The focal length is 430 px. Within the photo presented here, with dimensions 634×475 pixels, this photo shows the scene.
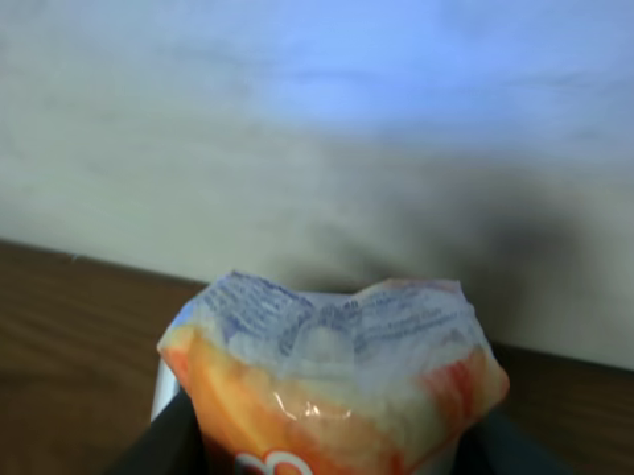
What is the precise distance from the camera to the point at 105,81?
15.8 cm

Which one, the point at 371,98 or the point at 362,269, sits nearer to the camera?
the point at 371,98

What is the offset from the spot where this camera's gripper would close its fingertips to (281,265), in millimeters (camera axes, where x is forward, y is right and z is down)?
(121, -17, -20)

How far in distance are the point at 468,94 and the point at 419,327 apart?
83 millimetres

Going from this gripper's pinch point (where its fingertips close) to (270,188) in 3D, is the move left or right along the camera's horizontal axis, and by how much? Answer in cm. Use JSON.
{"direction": "left", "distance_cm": 1.9}

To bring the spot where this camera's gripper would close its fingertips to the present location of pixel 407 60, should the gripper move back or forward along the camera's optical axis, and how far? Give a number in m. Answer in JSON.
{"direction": "forward", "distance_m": 0.025}

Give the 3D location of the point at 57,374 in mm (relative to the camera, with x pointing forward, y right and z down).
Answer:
(217, -132, 70)

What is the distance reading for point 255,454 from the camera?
61 mm

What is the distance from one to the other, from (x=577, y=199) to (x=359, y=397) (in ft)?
0.389

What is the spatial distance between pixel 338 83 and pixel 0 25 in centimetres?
12.6

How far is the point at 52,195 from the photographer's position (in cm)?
22.7

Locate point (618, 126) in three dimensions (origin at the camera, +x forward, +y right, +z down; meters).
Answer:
(0.117, 0.083, -0.031)

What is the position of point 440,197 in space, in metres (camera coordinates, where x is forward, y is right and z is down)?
(0.154, 0.044, -0.015)

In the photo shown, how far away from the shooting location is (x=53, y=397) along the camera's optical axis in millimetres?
210

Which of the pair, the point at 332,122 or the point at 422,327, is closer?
the point at 422,327

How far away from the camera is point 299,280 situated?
22.1 cm

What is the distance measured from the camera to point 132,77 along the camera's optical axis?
0.152m

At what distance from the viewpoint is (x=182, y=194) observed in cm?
19.6

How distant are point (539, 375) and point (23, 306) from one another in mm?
280

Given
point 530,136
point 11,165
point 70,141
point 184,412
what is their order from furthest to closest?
point 11,165 > point 70,141 > point 530,136 > point 184,412

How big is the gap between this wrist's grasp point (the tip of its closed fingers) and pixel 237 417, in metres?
0.037

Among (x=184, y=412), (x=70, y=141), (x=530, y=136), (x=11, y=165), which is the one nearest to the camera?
(x=184, y=412)

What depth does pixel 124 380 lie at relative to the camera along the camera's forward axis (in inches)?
8.39

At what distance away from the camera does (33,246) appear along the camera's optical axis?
275 mm

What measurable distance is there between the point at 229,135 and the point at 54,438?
0.163 metres

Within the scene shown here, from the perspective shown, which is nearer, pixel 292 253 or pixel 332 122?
pixel 332 122

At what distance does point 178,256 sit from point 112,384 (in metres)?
0.072
